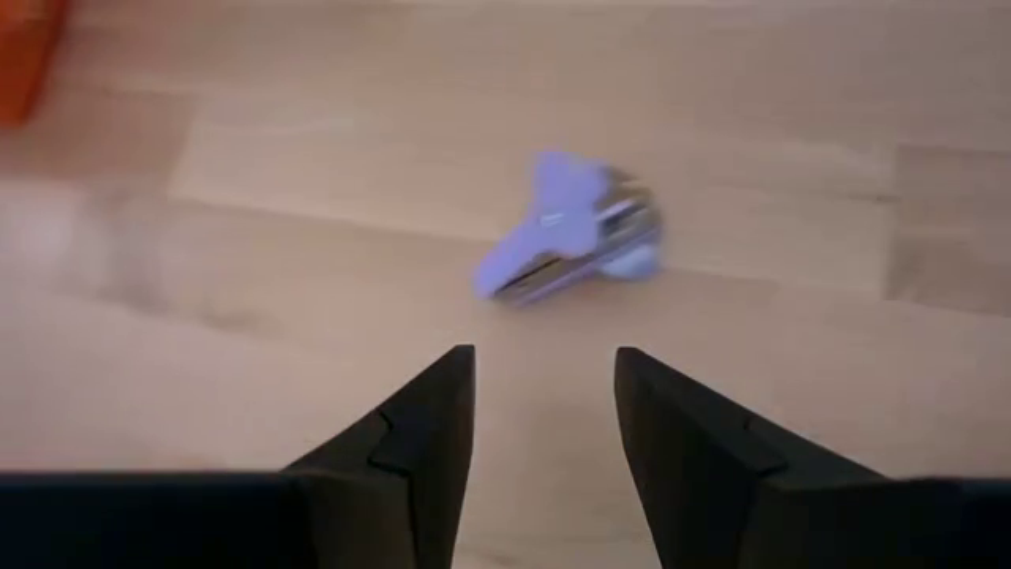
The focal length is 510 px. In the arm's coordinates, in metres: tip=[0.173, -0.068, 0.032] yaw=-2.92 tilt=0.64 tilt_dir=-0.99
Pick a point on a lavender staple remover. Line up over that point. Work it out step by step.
Lavender staple remover: at (571, 233)
Going straight down, the gripper lands at: (580, 382)
Offset right in the image ~ 0.002 m
Offset up in the image ~ 0.041 m
Image right, in the arm's axes = (cos(yaw), sin(yaw)) = (cos(-2.92), sin(-2.92)) = (-0.976, -0.220)
Image up, in the arm's axes = (-sin(yaw), cos(yaw)) = (0.220, -0.976)
Move = offset right * image right + offset up * image up = 0.002 * (-0.976, -0.220) + 0.041 * (0.220, -0.976) = (0.007, -0.040) m
Target = tip + move = (0.173, -0.068) + (0.007, -0.040) = (0.180, -0.108) m
Distance to move = sqrt(0.007**2 + (-0.040)**2) = 0.041 m
Lined up already (within 0.02 m)? 0.041 >= 0.02, so no
